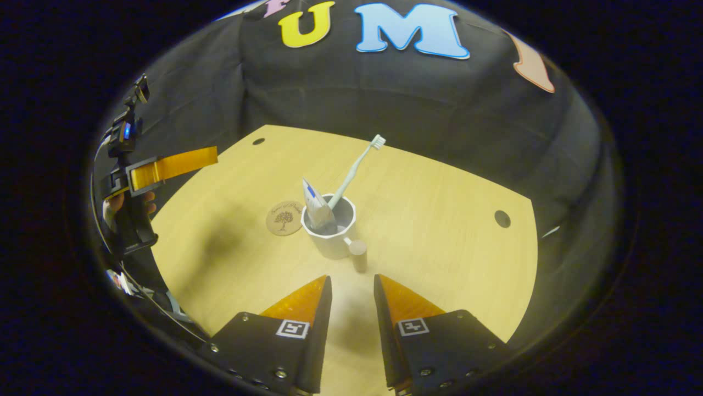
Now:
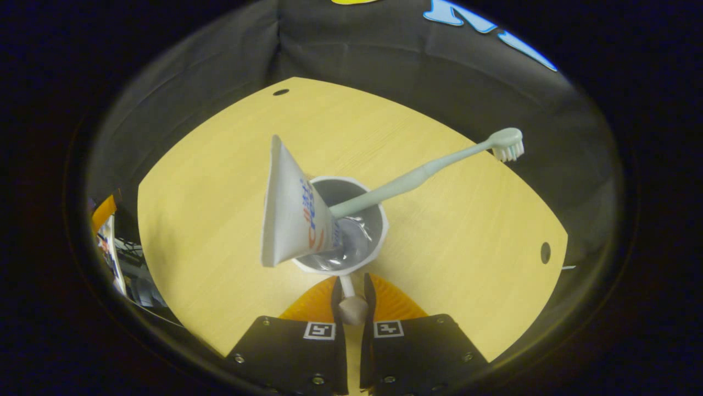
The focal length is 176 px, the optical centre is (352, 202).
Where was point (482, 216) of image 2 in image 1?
[425, 204]
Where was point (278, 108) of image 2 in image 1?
[259, 156]
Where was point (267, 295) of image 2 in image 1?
[278, 285]
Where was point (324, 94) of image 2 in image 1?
[293, 140]
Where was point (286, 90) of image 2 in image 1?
[263, 139]
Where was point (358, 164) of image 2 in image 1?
[326, 188]
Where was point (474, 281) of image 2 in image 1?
[432, 249]
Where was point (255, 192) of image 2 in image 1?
[258, 218]
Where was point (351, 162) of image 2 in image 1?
[321, 188]
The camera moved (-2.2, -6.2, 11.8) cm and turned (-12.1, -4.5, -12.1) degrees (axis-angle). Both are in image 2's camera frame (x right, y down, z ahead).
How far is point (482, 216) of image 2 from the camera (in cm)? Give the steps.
Match in image 1: (425, 204)
Lens distortion: too large to triangulate
Depth by eye ≈ 23.5 cm
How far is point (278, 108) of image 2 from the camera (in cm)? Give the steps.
Match in image 1: (259, 156)
Lens distortion: too large to triangulate
Depth by eye ≈ 39.0 cm
